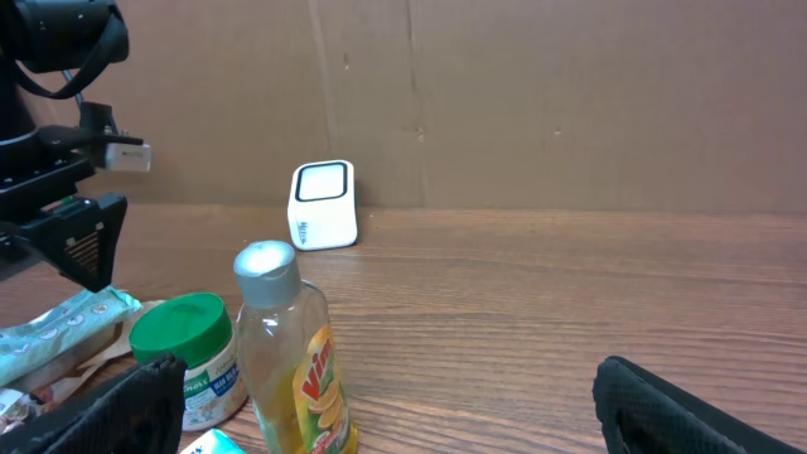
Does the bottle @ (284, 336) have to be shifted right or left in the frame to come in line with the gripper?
right
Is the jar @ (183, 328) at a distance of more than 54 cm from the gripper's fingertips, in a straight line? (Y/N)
N.
